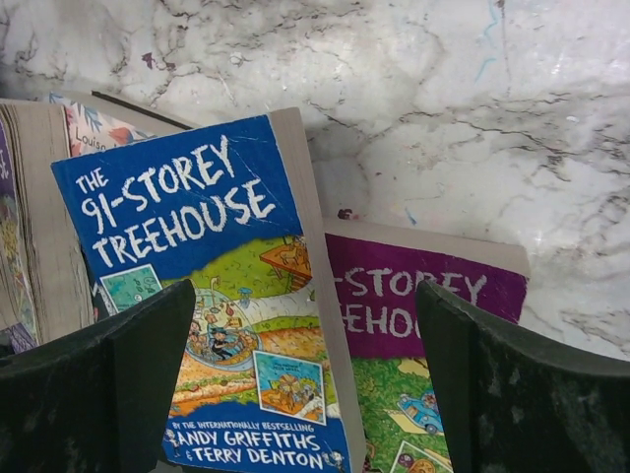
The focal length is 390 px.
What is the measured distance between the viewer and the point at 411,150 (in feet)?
0.637

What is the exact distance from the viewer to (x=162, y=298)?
12.4cm

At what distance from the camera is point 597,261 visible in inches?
7.05

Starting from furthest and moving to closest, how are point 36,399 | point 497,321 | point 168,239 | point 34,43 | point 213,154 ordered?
point 34,43 → point 168,239 → point 213,154 → point 497,321 → point 36,399

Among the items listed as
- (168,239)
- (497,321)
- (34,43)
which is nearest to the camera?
(497,321)

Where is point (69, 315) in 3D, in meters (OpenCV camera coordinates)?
(-0.168, 0.052, 0.258)

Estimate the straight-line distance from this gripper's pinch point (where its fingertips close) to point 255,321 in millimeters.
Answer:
53

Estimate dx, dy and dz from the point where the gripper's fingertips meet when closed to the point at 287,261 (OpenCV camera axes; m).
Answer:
(-0.008, -0.010, 0.023)

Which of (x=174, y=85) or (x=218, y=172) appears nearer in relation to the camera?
(x=218, y=172)

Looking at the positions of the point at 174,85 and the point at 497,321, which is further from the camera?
the point at 174,85

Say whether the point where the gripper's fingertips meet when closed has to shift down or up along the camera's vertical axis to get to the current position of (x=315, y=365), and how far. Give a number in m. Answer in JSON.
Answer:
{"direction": "down", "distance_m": 0.041}

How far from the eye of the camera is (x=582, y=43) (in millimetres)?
157

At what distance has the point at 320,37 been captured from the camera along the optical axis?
193mm

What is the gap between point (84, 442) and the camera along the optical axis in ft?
0.263

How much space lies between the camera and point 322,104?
20.3 cm

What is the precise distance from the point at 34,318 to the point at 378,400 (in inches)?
8.65

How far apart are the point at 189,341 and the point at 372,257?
0.109 meters

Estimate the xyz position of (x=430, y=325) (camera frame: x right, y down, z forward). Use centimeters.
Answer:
(3.8, 2.9, 12.8)

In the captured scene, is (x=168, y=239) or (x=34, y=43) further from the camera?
(x=34, y=43)

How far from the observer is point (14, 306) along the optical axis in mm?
269

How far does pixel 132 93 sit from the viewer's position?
0.244 m

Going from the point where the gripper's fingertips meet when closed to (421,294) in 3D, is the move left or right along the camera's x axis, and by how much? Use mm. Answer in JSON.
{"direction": "right", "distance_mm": 43}

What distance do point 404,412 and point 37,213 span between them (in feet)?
0.794

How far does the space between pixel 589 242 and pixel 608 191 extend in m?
0.025

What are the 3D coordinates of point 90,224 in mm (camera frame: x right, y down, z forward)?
(-118, -8, 198)

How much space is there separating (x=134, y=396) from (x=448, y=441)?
0.297 feet

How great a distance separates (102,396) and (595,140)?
20.3cm
